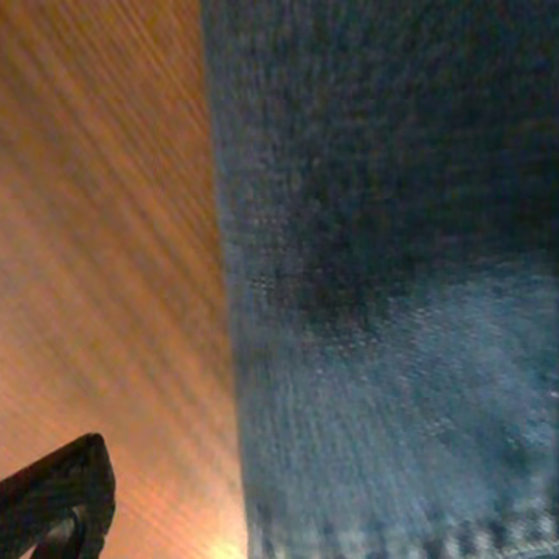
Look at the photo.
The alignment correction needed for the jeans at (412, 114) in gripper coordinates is 1.4 cm right and 5.6 cm up.
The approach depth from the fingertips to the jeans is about 4.4 cm.
